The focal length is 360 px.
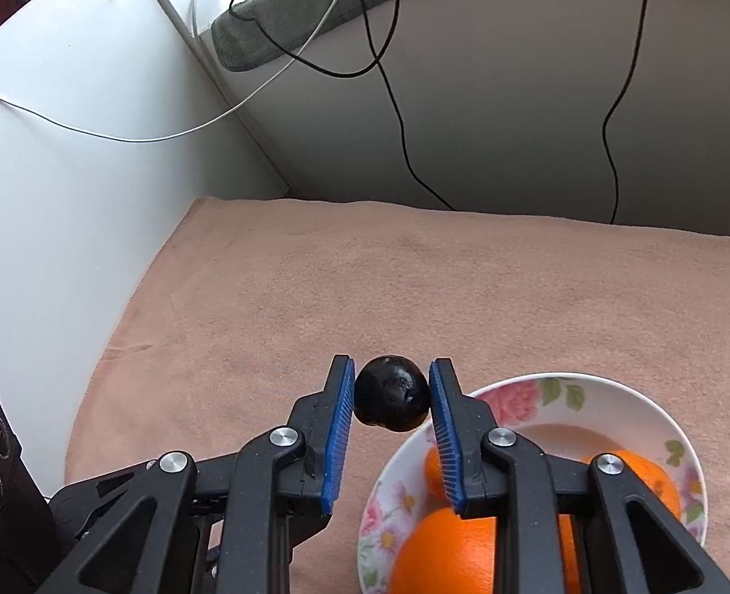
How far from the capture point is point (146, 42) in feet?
1.06

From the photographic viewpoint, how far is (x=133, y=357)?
1.157ft

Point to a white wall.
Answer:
[31,186]

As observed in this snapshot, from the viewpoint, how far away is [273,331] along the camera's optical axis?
0.29 m

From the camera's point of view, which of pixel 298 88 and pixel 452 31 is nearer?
pixel 452 31

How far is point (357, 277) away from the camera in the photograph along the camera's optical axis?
11.25 inches

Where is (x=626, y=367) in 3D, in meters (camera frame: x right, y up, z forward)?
(0.154, -0.045, 0.173)

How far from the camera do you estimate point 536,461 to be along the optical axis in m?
0.07

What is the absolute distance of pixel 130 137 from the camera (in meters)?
0.36

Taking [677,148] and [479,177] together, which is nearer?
[677,148]

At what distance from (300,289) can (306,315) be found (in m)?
0.03

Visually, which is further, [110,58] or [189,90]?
[189,90]

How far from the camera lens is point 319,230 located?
1.079 ft

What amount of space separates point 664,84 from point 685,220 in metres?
0.18

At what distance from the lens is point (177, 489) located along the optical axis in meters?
0.06

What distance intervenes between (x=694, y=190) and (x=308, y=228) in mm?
418

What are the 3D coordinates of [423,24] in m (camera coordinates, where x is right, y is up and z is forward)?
(0.050, 0.249, 0.262)

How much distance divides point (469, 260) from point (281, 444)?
0.686 ft
